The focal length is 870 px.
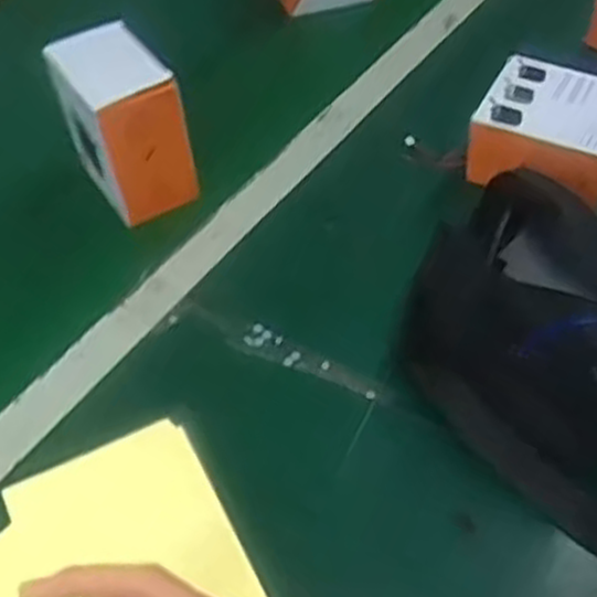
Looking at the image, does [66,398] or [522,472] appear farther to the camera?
[66,398]

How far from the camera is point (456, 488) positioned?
0.526m

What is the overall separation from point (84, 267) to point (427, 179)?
0.495 metres

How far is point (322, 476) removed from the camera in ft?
1.795

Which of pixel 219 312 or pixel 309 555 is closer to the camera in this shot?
pixel 309 555

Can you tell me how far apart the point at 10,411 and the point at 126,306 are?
111mm

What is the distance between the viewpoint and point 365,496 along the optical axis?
53.1cm

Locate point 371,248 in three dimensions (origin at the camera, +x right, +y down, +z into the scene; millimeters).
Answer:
(58, -39, 684)

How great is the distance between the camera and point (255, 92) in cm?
165.6

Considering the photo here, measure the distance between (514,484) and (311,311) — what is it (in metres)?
0.203

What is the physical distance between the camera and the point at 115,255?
1063 millimetres

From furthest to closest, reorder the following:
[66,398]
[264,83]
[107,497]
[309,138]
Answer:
[264,83] > [309,138] > [66,398] > [107,497]

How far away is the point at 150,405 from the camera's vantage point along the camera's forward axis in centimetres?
59.9

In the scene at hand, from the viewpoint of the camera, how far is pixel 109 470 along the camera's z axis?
56.6cm

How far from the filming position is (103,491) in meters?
0.556

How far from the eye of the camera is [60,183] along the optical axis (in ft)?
3.346

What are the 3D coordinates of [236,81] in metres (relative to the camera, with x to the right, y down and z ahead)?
(-0.108, -0.399, 1.640)

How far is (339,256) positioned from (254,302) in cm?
8.0

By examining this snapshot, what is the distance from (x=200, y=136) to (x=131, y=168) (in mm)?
1031

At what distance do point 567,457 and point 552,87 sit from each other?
1.050 feet

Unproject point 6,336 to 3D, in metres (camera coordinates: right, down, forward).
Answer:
(-0.325, 0.043, 1.035)

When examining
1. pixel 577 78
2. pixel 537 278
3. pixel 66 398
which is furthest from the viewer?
pixel 577 78

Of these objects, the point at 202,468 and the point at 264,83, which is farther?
the point at 264,83
